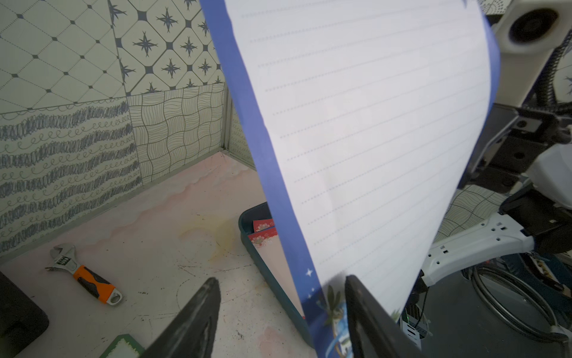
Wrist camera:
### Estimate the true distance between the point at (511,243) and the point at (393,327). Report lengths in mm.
488

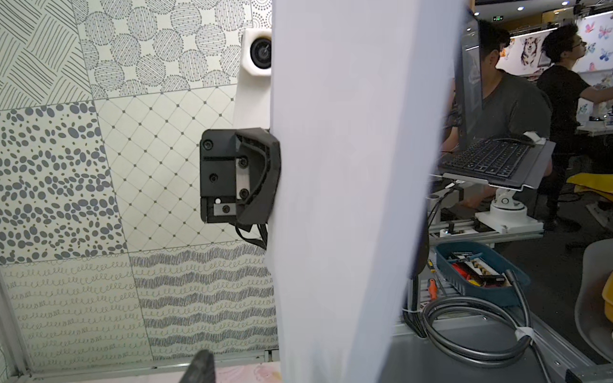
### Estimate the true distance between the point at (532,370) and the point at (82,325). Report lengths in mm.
1032

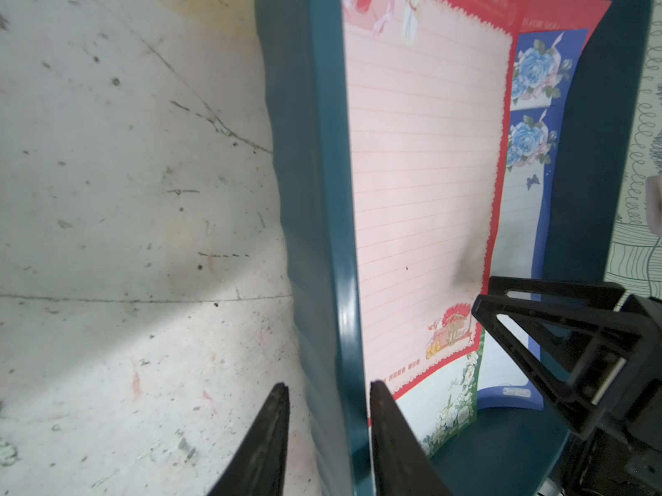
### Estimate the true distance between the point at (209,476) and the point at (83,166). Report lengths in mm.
140

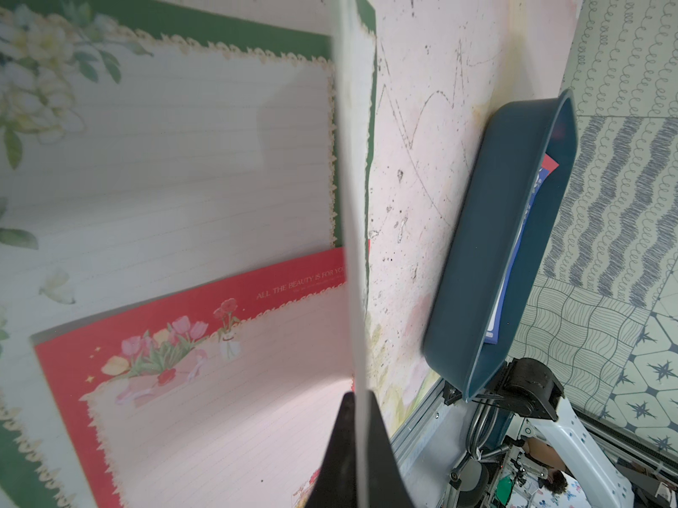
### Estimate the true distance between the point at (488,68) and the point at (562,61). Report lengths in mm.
331

